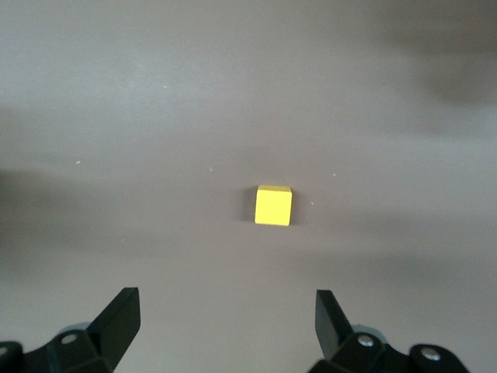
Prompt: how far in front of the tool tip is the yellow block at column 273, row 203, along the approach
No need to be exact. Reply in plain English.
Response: The along-axis distance from the fingertips to the yellow block at column 273, row 203 works out to 10 inches.

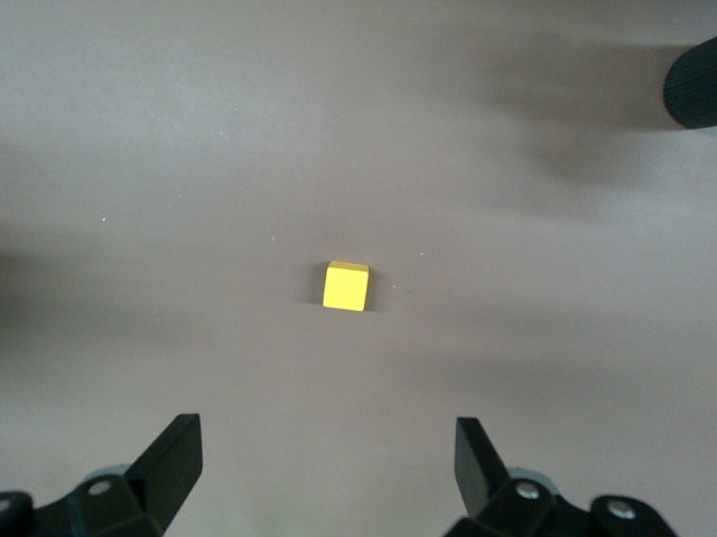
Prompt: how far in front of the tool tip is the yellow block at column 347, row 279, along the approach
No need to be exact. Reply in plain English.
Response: The along-axis distance from the fingertips to the yellow block at column 347, row 279 works out to 14 inches.

